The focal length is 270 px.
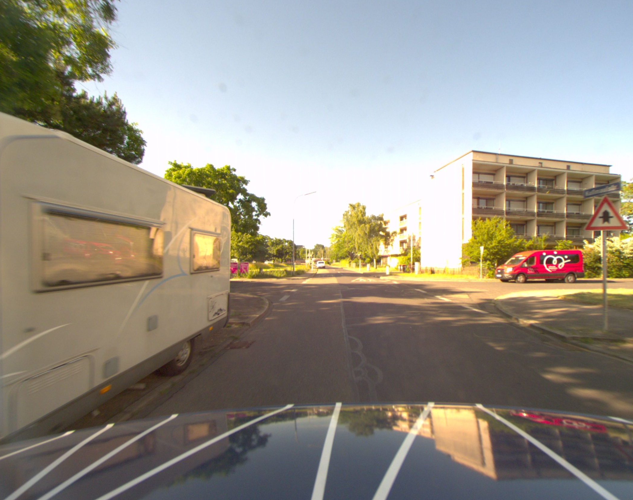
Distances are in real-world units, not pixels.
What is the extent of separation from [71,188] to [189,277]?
1929 millimetres

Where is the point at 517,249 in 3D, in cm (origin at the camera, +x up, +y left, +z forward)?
(6, -1721, 2189)

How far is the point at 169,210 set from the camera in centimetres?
357

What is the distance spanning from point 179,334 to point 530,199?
37.6 meters

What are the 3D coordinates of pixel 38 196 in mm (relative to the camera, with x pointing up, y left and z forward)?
(361, 1901, 2090)

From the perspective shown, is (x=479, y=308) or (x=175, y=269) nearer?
(x=175, y=269)

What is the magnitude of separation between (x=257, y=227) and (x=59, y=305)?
96.6ft

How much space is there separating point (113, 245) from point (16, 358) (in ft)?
3.78

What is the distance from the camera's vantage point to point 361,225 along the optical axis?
1846 inches

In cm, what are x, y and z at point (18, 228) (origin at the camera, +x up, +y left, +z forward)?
(13, 188, 193)

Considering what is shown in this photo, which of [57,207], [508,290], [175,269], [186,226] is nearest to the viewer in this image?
[57,207]

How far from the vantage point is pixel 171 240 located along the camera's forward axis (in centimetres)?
359

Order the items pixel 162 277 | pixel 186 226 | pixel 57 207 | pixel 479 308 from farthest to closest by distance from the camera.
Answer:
1. pixel 479 308
2. pixel 186 226
3. pixel 162 277
4. pixel 57 207

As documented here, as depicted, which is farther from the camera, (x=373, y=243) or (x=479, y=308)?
(x=373, y=243)

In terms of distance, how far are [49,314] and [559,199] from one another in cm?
4216

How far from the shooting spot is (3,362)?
185cm

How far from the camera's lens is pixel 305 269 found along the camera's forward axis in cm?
4311

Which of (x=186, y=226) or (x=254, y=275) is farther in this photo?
(x=254, y=275)

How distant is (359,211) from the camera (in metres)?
49.4

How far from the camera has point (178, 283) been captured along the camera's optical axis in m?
3.77

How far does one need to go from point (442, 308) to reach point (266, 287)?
10.9 meters

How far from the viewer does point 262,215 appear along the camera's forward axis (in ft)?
117

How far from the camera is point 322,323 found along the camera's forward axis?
7449mm
